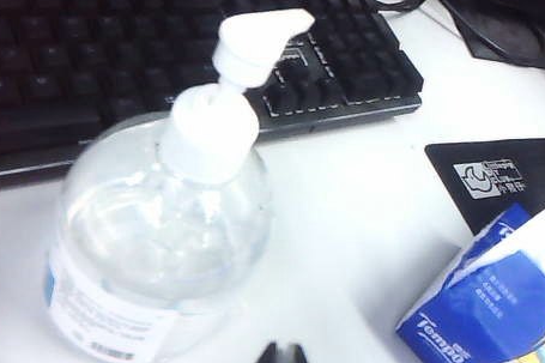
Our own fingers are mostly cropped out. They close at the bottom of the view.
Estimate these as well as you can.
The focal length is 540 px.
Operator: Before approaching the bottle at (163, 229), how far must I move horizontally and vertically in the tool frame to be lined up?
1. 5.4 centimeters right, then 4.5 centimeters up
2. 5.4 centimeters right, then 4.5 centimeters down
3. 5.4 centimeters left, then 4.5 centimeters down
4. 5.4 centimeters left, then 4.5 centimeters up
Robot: 3
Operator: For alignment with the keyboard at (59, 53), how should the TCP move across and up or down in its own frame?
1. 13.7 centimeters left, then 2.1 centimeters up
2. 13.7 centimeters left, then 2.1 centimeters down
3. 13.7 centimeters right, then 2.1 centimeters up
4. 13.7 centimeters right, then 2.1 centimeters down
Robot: 2
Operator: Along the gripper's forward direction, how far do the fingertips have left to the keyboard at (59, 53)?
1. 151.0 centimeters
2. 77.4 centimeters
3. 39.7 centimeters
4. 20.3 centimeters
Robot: 4
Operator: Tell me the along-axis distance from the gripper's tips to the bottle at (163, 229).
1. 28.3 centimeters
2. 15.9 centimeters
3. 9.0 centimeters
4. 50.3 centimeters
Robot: 3
